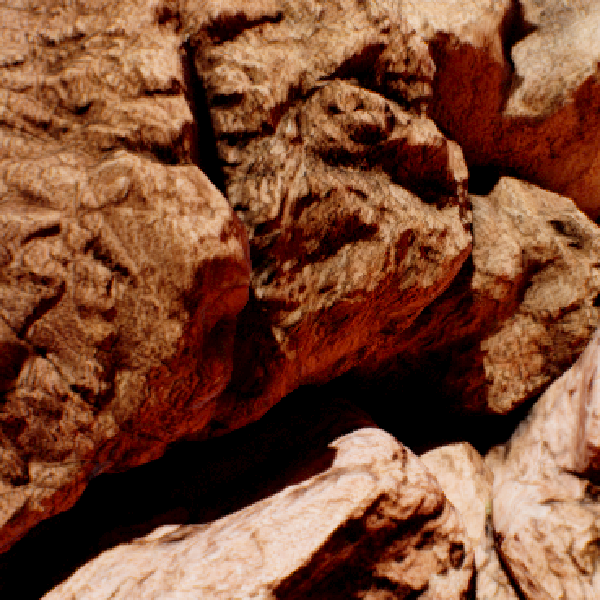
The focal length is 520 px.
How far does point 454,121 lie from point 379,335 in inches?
200

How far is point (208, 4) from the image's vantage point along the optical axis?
8.34 metres

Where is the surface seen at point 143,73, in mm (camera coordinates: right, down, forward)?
(-2158, -3220, 7751)

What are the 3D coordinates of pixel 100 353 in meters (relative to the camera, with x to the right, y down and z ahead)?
(-2.77, 0.76, 7.87)

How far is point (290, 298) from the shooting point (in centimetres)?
927

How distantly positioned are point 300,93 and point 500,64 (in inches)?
190

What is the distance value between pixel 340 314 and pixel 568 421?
5.93 metres

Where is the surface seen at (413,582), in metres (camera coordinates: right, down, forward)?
(2.27, 5.54, 10.02)

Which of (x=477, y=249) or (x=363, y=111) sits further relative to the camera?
(x=477, y=249)

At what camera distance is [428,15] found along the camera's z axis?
9965 mm

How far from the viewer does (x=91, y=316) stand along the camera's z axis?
25.0ft

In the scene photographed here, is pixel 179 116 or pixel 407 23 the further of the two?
pixel 407 23

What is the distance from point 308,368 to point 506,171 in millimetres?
6855

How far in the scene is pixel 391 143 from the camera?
8.99 m

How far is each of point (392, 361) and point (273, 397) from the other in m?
4.02

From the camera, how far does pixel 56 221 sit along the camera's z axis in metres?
7.40

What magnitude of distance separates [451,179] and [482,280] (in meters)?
2.72

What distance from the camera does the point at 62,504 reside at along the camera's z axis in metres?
9.06

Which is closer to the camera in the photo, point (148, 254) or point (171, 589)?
point (148, 254)

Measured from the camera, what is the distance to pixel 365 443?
10.6m

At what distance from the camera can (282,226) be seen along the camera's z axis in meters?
8.73

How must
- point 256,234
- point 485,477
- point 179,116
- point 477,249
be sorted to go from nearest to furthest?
point 179,116 → point 256,234 → point 477,249 → point 485,477

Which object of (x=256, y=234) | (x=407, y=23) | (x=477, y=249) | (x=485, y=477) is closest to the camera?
(x=256, y=234)
